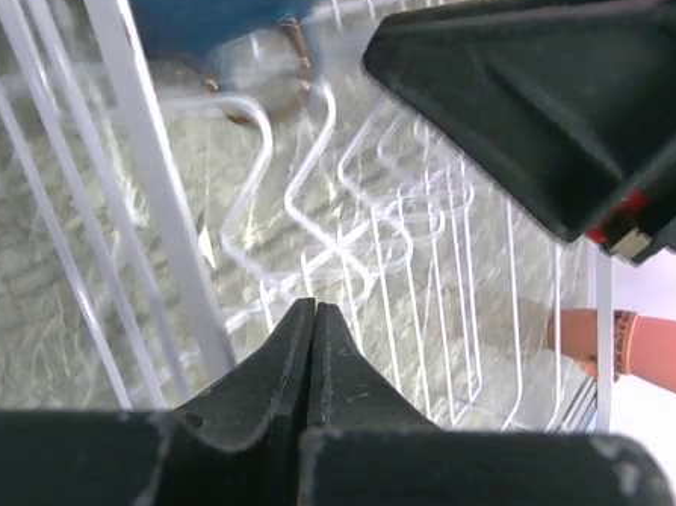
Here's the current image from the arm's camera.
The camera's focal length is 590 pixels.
Question: Given the surface at (x=539, y=283) and the surface at (x=307, y=68), return the one farther from the camera.
Answer: the surface at (x=539, y=283)

Question: Is the surface at (x=462, y=118) or is the surface at (x=58, y=308) the farther one from the camera?
Answer: the surface at (x=58, y=308)

Question: Less than 10 centimetres between the lens and the surface at (x=288, y=144)?
Answer: no

Question: How far away from the viewer does the surface at (x=436, y=80) sit, in cm?
Answer: 16.5 centimetres

Question: How far from the camera would you say the surface at (x=136, y=201) is, in cm?
Answer: 23.5 centimetres

Question: Tell me how far it is between the surface at (x=288, y=144) and the surface at (x=58, y=308). Report lengths in cm.
Answer: 13.7 centimetres

